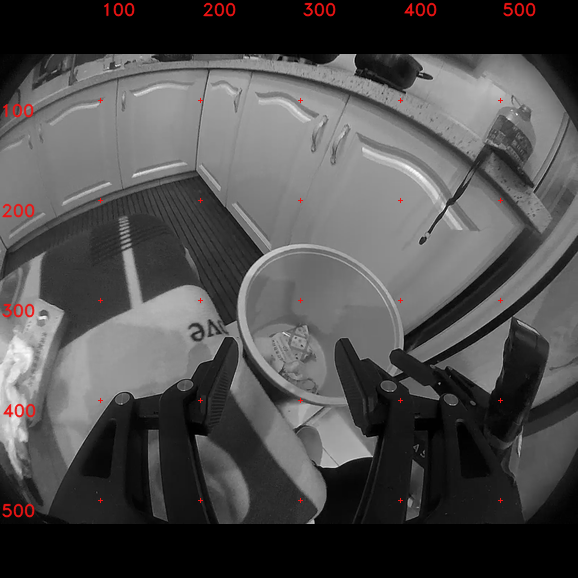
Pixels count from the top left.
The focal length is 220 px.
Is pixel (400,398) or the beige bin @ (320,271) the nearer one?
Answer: pixel (400,398)
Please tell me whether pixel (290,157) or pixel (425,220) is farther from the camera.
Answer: pixel (290,157)
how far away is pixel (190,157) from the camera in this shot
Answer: 1.052 metres
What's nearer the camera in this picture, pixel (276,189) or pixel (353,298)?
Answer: pixel (353,298)
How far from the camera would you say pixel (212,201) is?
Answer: 1.072 metres
